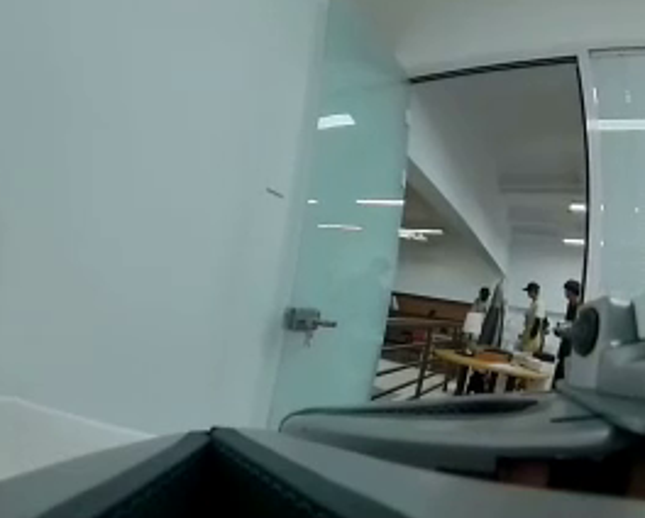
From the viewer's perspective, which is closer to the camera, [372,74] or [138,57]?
[138,57]

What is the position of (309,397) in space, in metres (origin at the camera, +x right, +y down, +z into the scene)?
(-0.038, 0.558, 1.477)

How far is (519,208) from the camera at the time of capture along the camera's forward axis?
15.770 feet

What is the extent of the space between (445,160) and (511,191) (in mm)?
2223

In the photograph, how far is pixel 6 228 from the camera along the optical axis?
0.555m

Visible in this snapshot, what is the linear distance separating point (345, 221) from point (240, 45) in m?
0.828

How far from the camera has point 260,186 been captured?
1183 mm

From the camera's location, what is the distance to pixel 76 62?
2.108 feet

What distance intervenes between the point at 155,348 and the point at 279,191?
2.191 ft

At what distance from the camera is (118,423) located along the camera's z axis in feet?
2.639

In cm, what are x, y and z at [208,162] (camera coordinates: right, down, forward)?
(-31.3, -27.7, 99.4)

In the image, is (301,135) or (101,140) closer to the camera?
(101,140)

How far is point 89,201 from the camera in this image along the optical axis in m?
0.708

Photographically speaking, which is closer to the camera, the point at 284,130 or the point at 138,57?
the point at 138,57

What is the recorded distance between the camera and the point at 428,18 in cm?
211.1

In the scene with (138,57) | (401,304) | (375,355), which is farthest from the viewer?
(401,304)

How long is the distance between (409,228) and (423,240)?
31.6cm

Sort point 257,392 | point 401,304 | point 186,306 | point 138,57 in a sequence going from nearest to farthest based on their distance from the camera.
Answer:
point 138,57 < point 186,306 < point 257,392 < point 401,304

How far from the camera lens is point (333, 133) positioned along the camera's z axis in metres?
1.512

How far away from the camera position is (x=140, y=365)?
2.804ft

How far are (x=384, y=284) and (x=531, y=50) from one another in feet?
4.884

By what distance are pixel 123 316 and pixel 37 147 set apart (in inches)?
17.64

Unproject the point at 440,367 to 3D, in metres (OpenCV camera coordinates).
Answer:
(1.361, 1.208, 4.235)
